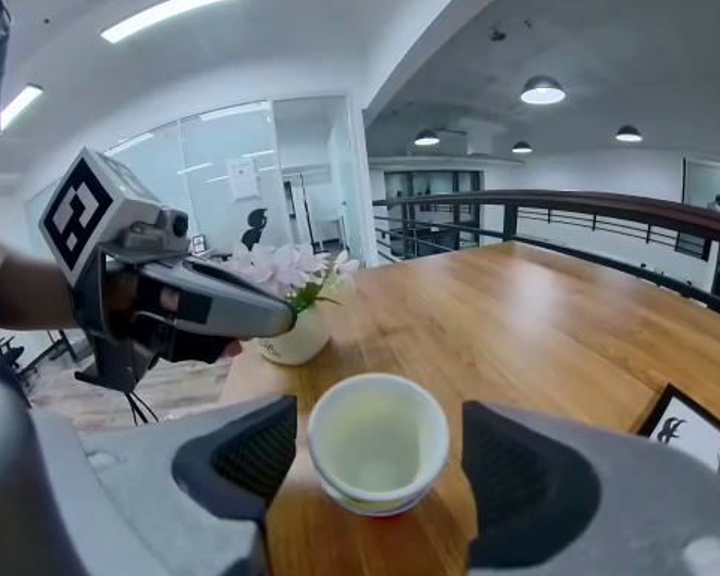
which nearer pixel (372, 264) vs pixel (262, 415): pixel (262, 415)
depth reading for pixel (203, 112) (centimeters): 202
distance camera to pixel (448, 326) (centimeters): 38
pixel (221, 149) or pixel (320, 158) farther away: pixel (320, 158)
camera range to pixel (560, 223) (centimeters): 437
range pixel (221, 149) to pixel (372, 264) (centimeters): 247
